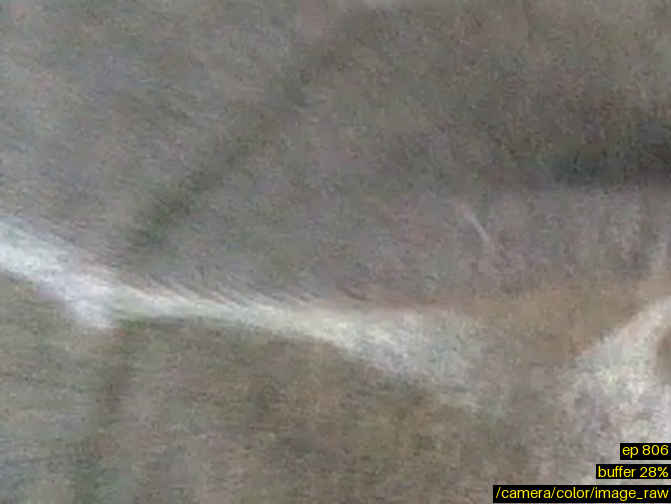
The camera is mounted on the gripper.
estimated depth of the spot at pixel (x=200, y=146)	9.2 cm
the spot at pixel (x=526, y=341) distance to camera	9.6 cm
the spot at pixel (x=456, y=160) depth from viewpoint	8.9 cm
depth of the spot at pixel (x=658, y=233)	8.9 cm
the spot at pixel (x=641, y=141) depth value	8.6 cm
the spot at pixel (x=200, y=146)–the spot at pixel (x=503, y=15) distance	3.1 cm
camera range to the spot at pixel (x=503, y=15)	8.3 cm
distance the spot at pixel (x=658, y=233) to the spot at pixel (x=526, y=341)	1.8 cm
